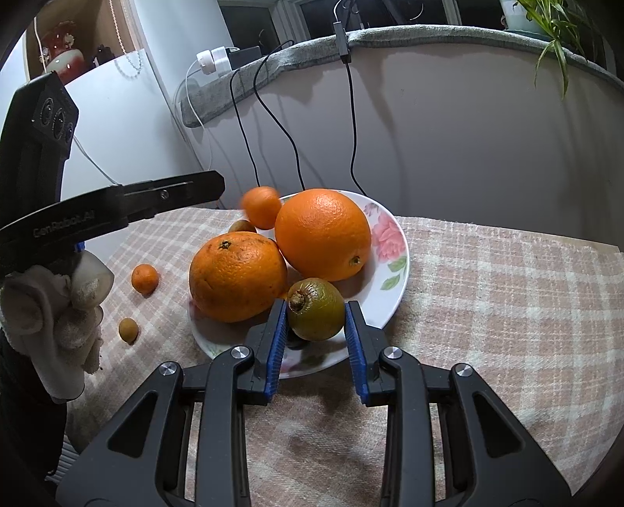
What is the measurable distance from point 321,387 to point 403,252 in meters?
0.10

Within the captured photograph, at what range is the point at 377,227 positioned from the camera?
7.22 inches

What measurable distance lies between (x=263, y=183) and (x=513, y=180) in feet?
1.66

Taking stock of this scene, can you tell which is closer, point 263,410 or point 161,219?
point 263,410

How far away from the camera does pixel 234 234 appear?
164 millimetres

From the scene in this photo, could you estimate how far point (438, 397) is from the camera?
6.2cm

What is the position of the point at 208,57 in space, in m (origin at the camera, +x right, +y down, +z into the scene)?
(-0.209, -0.373, 0.329)

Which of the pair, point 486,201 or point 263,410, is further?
point 486,201

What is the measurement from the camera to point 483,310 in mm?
133

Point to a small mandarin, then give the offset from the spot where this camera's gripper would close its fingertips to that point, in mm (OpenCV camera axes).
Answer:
(261, 207), offset (-44, -69, 65)

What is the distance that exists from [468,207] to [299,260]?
345 millimetres

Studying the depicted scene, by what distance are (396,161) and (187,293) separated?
357 mm

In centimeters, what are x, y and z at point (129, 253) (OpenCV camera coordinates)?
(-34.6, 1.4, 35.2)

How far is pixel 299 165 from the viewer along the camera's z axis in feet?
1.49

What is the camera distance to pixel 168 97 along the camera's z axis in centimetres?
42.7

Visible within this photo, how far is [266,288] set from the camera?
148 millimetres

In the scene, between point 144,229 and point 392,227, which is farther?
point 144,229

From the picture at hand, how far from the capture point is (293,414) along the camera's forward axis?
12.3 cm
